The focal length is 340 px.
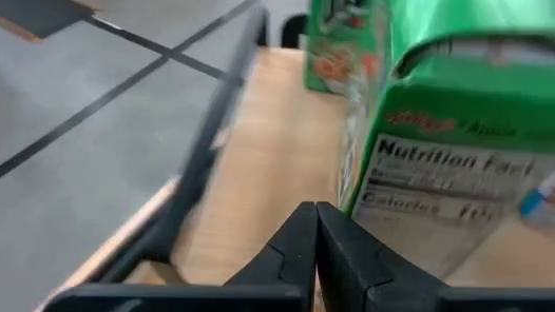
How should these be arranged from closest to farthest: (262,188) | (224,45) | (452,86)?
(452,86) < (262,188) < (224,45)

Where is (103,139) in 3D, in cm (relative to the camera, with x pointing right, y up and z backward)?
(-78.2, 7.4, -155.8)

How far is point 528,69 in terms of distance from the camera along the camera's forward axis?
2.70 inches

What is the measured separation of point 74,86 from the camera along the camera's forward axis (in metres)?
1.816

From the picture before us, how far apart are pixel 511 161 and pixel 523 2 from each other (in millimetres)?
37

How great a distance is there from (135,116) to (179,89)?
272 mm

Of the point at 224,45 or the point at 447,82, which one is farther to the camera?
the point at 224,45

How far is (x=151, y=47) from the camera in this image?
2077mm

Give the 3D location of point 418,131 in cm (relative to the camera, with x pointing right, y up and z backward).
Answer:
(3.2, 0.6, -7.7)

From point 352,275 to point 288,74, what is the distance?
20.9 cm

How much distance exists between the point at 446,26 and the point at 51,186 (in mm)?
1638

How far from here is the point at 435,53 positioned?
0.234ft

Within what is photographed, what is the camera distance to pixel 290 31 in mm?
537

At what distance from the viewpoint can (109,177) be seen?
1.419 metres

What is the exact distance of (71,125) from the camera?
1.625 m

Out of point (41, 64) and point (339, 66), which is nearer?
point (339, 66)

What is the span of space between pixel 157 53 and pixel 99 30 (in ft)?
1.651

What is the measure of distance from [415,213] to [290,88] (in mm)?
164

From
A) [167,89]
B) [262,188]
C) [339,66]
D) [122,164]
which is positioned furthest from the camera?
[167,89]

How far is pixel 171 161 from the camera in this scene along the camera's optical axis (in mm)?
1469

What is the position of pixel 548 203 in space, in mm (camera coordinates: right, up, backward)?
(128, -23, -156)

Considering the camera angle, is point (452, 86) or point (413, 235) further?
point (413, 235)

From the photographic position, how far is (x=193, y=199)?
0.151m
